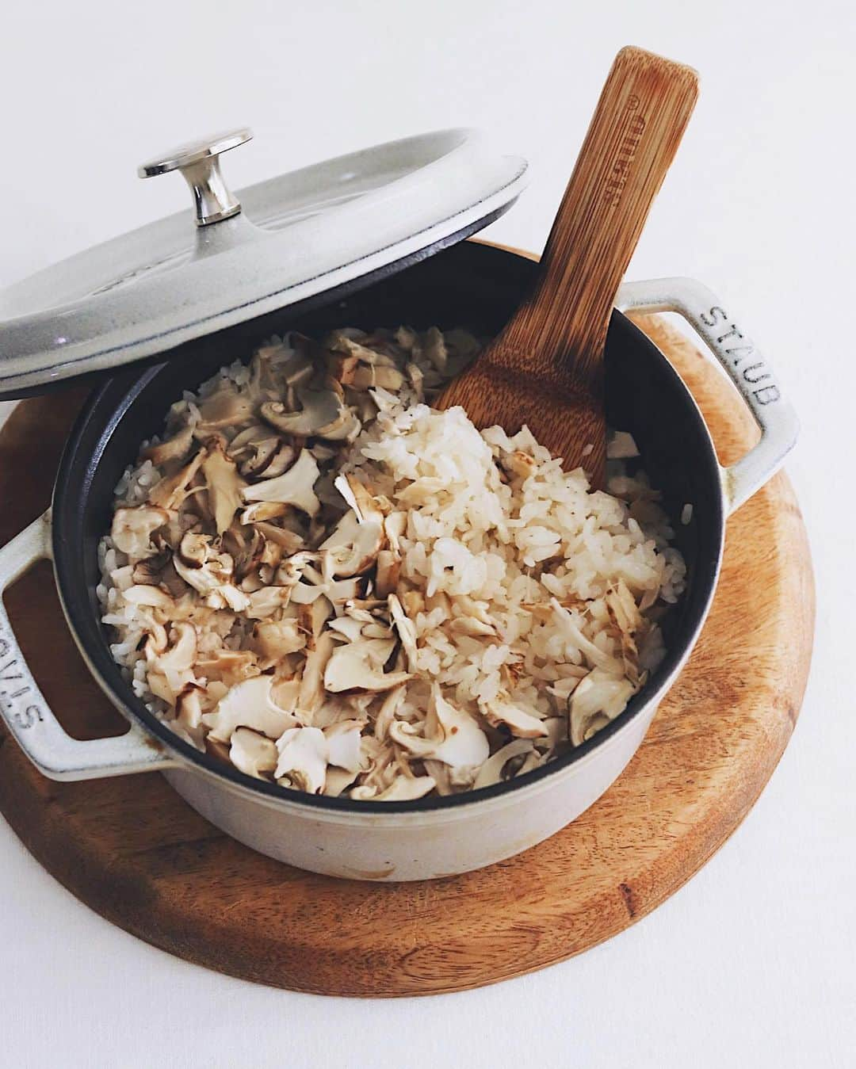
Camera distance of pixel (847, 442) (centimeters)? 68.4 centimeters.
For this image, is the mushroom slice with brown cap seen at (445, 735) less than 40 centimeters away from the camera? No.
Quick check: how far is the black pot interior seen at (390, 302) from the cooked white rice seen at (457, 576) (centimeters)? 12.8 centimeters.
